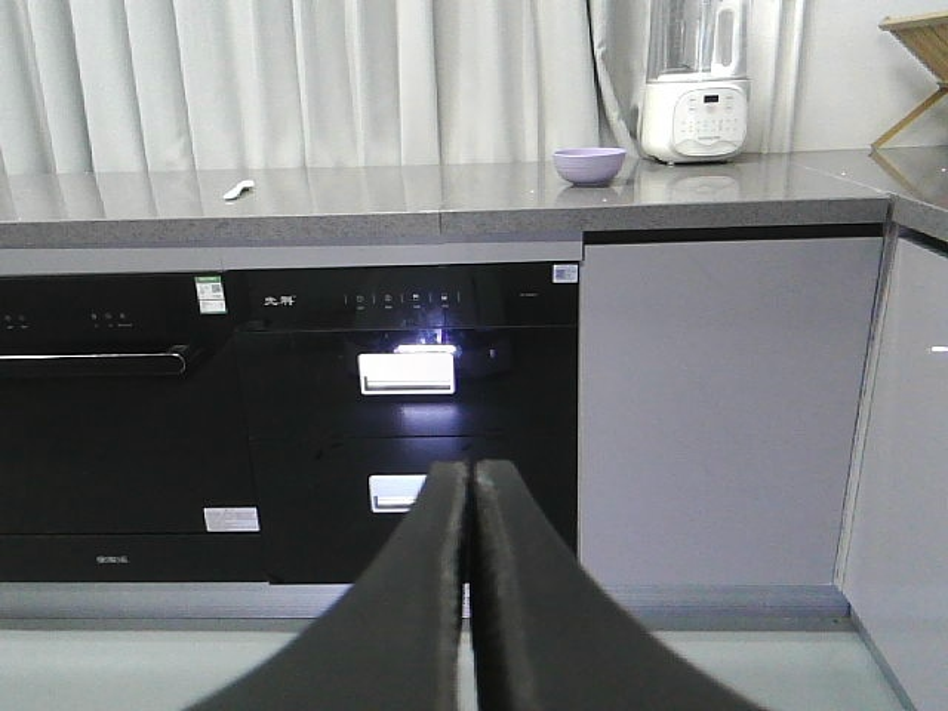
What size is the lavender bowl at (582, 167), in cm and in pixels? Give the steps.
Actual size ≈ 11.4 cm
Edge pixels: (556, 167), (621, 167)
Apparent size = 621 - 556 = 65 px
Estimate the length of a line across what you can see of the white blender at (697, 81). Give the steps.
Actual size ≈ 20.2 cm
Edge pixels: (646, 81), (748, 81)
Apparent size = 748 - 646 = 102 px
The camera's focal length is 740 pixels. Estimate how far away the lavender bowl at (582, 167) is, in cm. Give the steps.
Depth = focal length · actual size / apparent size = 740 · 11.4 / 65 = 129.8 cm
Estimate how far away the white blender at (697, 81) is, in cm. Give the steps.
Depth = focal length · actual size / apparent size = 740 · 20.2 / 102 = 146.5 cm
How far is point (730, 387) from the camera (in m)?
1.255
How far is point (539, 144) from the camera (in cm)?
176.7
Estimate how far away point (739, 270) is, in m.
1.183
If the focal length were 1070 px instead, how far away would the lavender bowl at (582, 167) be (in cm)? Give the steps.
Depth = focal length · actual size / apparent size = 1070 · 11.4 / 65 = 187.7 cm
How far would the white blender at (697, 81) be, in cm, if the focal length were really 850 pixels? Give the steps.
Depth = focal length · actual size / apparent size = 850 · 20.2 / 102 = 168.3 cm
